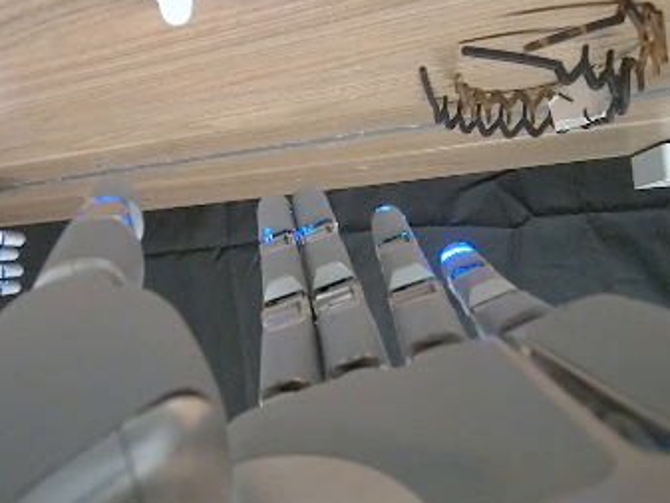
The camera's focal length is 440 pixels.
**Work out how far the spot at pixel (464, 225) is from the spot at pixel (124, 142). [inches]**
about 23.1 in

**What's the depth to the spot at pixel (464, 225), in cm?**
about 81.6 cm

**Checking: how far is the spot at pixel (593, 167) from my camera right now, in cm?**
about 80.4 cm

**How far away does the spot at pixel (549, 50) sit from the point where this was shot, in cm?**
about 30.3 cm

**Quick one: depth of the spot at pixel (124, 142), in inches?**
about 16.0 in

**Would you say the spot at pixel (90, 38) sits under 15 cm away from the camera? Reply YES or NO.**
NO

